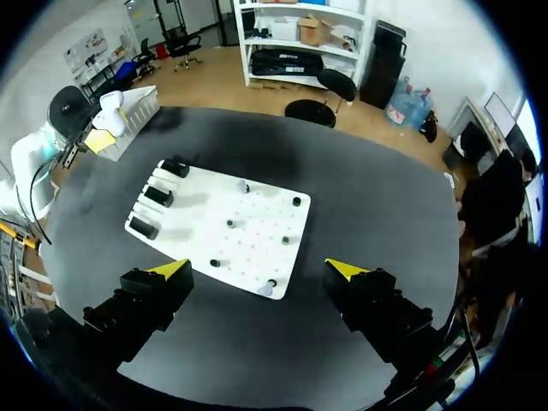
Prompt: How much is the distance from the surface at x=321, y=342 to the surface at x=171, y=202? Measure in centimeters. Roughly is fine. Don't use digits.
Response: Thirty-one centimetres.

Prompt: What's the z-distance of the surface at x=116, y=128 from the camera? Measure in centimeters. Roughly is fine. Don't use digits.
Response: Fourteen centimetres.

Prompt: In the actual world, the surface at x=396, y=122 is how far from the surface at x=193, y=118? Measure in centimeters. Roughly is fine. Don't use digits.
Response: One hundred ninety-two centimetres.

